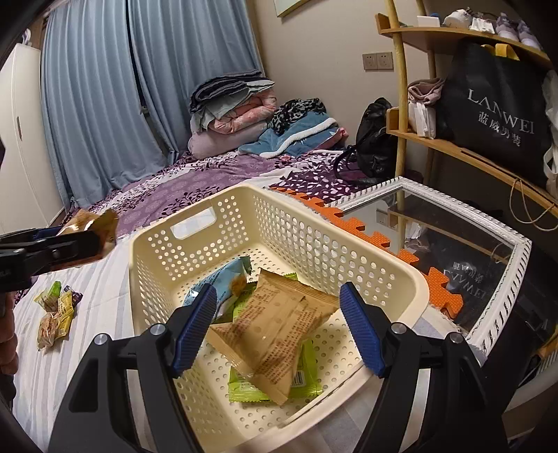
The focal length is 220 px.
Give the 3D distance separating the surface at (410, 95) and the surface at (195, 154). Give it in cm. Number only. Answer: 127
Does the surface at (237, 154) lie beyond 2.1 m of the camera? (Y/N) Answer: N
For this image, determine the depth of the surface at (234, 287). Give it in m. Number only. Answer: 0.21
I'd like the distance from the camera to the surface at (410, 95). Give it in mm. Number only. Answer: 408
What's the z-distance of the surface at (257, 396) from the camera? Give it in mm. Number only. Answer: 143
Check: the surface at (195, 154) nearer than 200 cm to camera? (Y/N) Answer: Y
